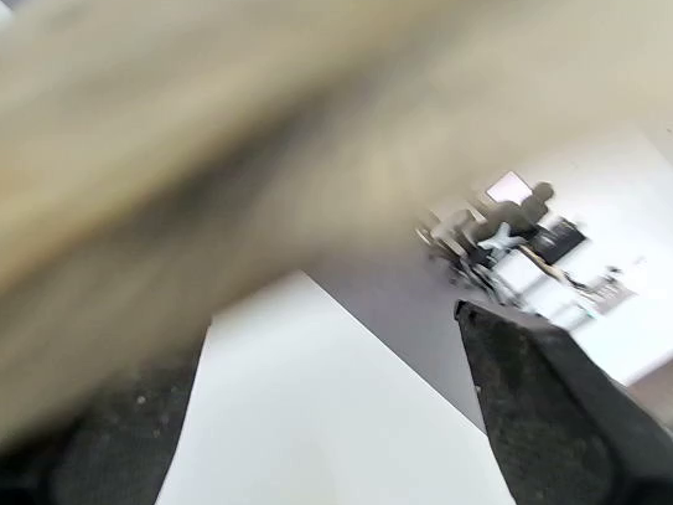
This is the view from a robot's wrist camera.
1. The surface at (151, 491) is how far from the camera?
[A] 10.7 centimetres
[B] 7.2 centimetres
[B] 7.2 centimetres
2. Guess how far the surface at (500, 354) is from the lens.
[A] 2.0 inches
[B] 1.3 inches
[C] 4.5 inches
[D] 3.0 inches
[D] 3.0 inches
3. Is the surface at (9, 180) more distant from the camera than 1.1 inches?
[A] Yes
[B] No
[A] Yes
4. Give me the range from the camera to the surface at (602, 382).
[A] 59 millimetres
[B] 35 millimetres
[A] 59 millimetres
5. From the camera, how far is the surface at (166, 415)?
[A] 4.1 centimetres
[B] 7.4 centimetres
[B] 7.4 centimetres
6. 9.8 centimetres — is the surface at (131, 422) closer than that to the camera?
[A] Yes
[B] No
[A] Yes
